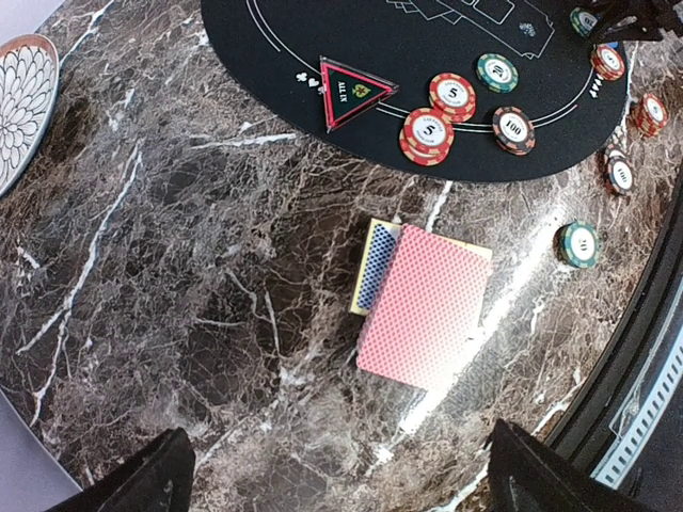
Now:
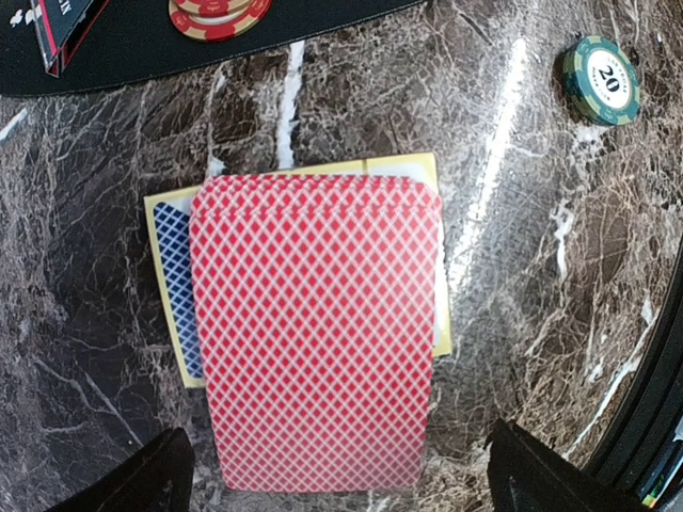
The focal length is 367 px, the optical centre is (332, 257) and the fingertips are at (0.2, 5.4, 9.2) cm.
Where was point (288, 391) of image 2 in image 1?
[405, 330]
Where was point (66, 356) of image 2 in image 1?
[258, 277]
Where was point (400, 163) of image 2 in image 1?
[480, 250]
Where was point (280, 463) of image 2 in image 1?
[389, 363]
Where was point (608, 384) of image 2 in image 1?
[546, 411]
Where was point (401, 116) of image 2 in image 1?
[481, 232]
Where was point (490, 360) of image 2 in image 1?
[486, 361]
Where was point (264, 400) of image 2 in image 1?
[394, 330]
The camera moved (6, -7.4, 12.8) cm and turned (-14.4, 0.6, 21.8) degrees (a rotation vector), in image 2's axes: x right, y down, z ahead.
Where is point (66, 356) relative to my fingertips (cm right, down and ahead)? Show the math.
Same point in image 1: (258, 277)
Lens distortion: too large to triangulate
Depth ≈ 13.0 cm
Right of the camera ≈ -11.9 cm
Down from the camera ≈ 4.4 cm
Offset = (right, down, depth) - fingertips = (-11.9, 4.4, 13.0) - (0.2, 5.4, 9.2) = (-12.1, -1.0, 3.8) cm
Between the fingers? no
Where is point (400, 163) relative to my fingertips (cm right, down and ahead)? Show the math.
Same point in image 1: (480, 250)
Lens distortion: too large to triangulate
Depth ≈ 10.3 cm
Right of the camera = (x - centre x) · depth / focal length = (400 - 332) · 10.3 / 367 = 1.9 cm
Down from the camera = (y - centre y) · depth / focal length = (163 - 257) · 10.3 / 367 = -2.6 cm
Offset = (right, down, depth) - fingertips = (1.9, -2.6, 10.3) - (0.2, 5.4, 9.2) = (1.7, -8.0, 1.1) cm
Between the fingers? no
